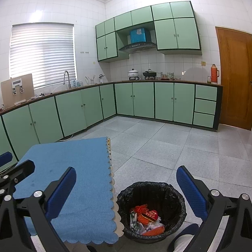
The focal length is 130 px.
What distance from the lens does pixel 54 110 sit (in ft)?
5.434

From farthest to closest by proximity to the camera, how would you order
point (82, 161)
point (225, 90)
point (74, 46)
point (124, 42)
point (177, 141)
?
point (124, 42)
point (74, 46)
point (225, 90)
point (177, 141)
point (82, 161)

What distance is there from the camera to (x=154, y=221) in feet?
1.708

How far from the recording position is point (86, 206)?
29.7cm

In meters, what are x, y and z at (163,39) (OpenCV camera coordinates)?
(0.667, -1.575, 1.774)

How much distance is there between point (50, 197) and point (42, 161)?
59.8 cm

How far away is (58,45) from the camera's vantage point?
186.0 centimetres

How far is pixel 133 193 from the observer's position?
596mm

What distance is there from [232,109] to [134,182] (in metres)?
2.355

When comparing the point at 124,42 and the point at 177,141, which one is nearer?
the point at 177,141

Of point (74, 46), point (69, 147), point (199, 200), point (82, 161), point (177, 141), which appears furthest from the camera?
point (74, 46)

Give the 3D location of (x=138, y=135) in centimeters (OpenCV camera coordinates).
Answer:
(19.2, 15.2, 186.6)

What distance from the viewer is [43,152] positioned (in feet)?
1.970

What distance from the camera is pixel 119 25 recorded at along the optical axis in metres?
2.097

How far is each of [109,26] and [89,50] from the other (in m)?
0.751

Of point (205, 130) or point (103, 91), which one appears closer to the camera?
point (205, 130)

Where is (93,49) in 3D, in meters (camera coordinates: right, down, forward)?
(-0.798, -1.920, 2.599)

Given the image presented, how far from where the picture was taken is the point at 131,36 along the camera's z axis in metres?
2.219

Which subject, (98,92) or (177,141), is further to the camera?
(98,92)

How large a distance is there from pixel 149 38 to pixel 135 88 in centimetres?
123.0

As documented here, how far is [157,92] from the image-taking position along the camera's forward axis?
2139 mm

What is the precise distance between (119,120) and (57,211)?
256.9 cm

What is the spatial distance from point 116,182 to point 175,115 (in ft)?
5.184
